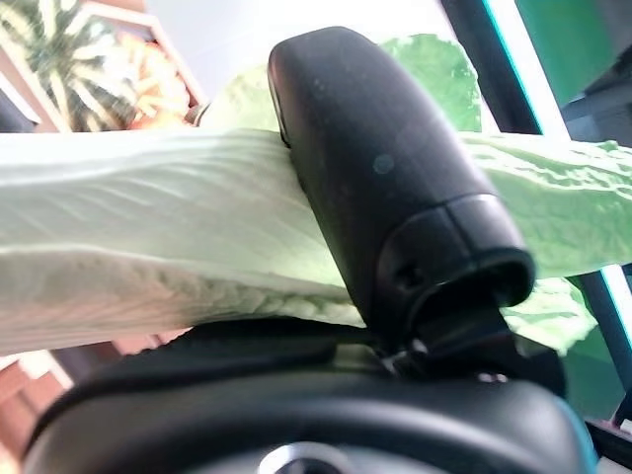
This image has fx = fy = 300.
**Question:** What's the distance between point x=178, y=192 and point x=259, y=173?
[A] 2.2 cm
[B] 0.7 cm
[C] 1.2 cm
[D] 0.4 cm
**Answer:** A

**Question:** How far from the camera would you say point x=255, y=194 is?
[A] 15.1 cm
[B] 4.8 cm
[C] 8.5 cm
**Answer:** C

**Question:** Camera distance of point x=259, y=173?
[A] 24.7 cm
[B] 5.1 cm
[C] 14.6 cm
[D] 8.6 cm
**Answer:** D

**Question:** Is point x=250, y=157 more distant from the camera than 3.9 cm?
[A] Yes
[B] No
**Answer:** A

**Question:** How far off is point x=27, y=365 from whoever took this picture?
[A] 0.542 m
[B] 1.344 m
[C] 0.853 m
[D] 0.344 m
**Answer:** D

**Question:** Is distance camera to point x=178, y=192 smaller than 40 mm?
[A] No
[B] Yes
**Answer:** A

